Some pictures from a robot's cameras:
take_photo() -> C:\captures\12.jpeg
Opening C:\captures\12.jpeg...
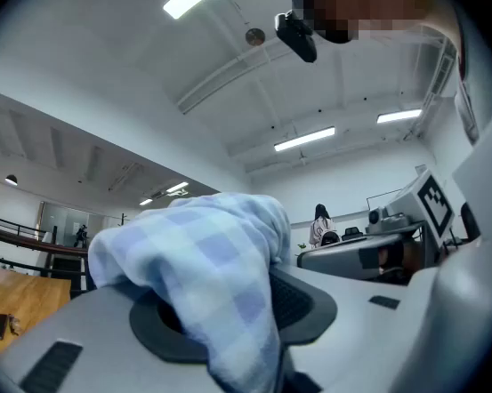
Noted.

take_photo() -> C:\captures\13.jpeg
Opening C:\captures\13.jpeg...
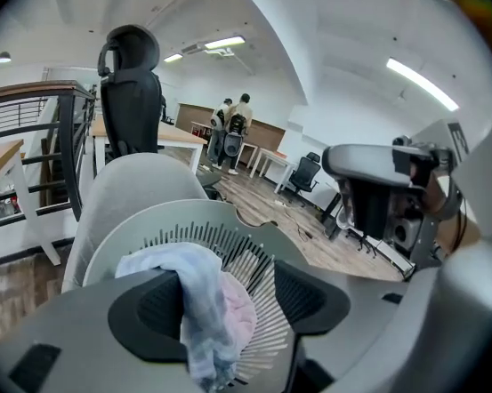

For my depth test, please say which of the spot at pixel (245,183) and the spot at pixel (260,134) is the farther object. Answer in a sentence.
Given the spot at pixel (245,183) and the spot at pixel (260,134), the farther one from the lens is the spot at pixel (260,134).
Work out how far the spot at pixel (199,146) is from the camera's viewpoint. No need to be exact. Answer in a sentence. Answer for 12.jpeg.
In camera coordinates, the spot at pixel (199,146) has a depth of 2.3 meters.
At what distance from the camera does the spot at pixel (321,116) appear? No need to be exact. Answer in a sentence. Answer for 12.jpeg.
From the lens, the spot at pixel (321,116) is about 2.5 meters away.
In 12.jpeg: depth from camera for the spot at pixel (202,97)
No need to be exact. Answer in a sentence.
From the lens, the spot at pixel (202,97) is about 1.8 meters away.
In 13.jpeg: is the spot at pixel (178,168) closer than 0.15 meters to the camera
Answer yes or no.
No
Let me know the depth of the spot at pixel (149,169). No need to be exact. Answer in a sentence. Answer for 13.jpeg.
The distance from the camera to the spot at pixel (149,169) is 0.3 meters.
